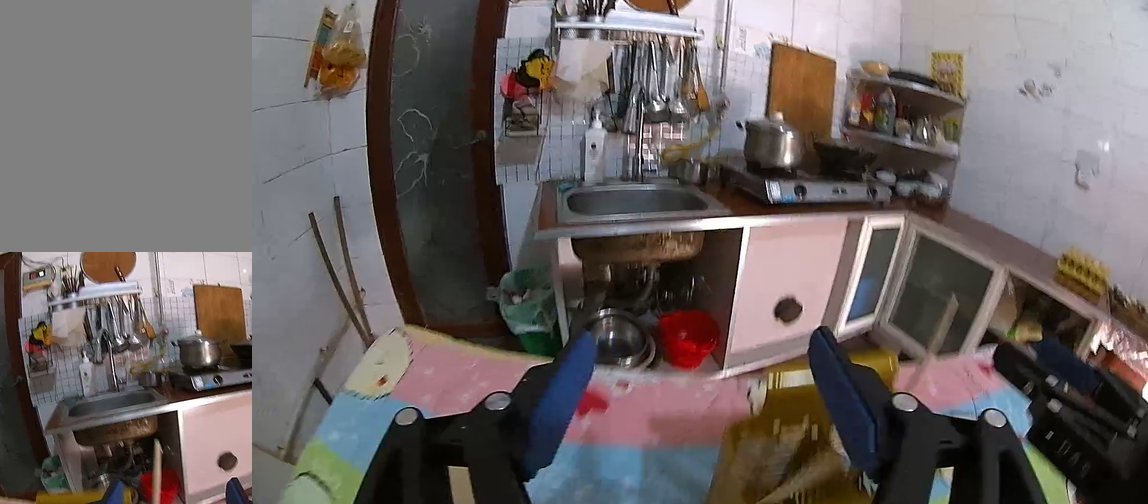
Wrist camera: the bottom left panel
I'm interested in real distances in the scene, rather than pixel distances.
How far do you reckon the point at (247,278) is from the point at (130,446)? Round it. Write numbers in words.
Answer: one hundred sixty-five centimetres
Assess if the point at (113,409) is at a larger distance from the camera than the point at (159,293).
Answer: no
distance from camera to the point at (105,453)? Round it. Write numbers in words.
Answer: one hundred fifty-two centimetres
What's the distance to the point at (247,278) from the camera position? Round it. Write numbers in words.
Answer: one hundred sixty-one centimetres
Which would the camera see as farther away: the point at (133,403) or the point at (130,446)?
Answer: the point at (130,446)
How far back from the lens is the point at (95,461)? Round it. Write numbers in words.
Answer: one hundred fifty-eight centimetres
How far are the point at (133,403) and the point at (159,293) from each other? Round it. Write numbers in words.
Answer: eighty-two centimetres
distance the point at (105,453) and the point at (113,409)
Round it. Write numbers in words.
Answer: fifty-six centimetres
